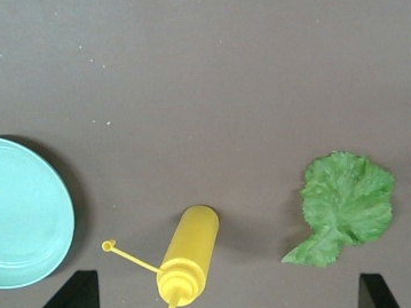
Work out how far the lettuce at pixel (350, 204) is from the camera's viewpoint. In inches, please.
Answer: Approximately 20.7 inches
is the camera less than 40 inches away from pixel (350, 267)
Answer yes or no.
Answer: Yes
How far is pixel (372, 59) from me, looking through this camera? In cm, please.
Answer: Approximately 48.7 centimetres
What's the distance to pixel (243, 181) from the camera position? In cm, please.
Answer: Approximately 55.0 centimetres
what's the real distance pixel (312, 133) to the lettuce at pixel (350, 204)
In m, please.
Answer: Approximately 0.099 metres
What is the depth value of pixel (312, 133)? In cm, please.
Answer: Approximately 52.1 centimetres
